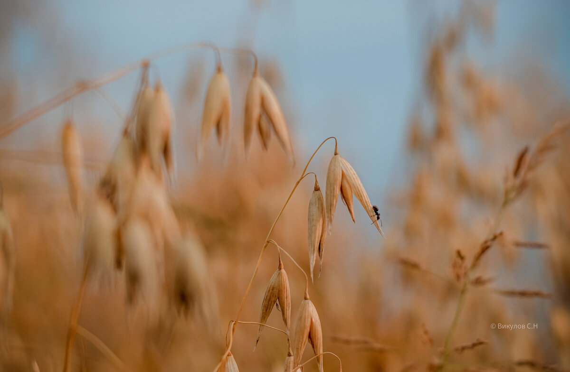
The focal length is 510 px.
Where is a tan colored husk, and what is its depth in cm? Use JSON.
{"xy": [315, 225], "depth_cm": 12.5}
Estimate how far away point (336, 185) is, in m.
0.124
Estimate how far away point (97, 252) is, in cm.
14.8
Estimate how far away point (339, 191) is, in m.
0.129
